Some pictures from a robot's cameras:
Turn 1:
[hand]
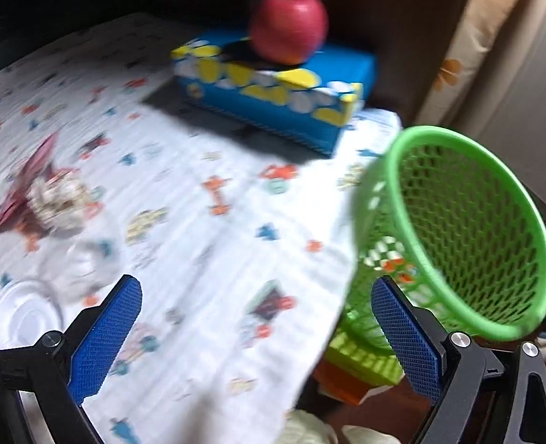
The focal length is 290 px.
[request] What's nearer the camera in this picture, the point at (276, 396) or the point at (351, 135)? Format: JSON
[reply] {"estimate": "point at (276, 396)"}
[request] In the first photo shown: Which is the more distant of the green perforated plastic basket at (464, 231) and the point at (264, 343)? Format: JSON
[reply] {"estimate": "green perforated plastic basket at (464, 231)"}
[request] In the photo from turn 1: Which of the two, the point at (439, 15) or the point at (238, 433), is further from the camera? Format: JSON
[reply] {"estimate": "point at (439, 15)"}
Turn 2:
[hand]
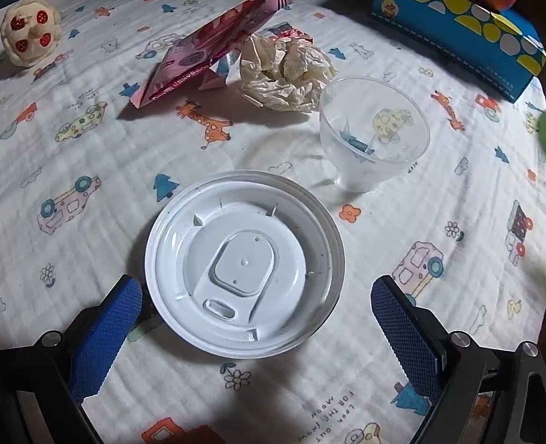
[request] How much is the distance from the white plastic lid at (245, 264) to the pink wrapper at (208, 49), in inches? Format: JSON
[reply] {"estimate_in": 5.6}
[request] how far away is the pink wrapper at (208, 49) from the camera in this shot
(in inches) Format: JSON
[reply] {"estimate_in": 6.5}
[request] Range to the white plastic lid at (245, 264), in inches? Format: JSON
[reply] {"estimate_in": 5.7}
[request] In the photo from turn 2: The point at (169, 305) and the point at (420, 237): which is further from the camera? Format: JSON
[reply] {"estimate": "point at (420, 237)"}
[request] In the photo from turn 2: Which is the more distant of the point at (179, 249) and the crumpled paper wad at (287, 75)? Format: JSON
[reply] {"estimate": "crumpled paper wad at (287, 75)"}
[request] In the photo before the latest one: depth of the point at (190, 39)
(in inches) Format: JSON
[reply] {"estimate_in": 19.0}
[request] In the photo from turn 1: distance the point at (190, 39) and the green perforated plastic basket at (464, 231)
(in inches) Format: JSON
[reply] {"estimate_in": 24.2}
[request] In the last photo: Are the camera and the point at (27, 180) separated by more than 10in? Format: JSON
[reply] {"estimate": false}
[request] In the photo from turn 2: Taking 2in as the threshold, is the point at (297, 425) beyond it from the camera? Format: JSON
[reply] {"estimate": true}
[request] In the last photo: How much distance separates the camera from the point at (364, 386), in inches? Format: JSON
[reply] {"estimate_in": 5.0}
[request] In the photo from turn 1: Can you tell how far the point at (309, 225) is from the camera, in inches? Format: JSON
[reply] {"estimate_in": 10.6}
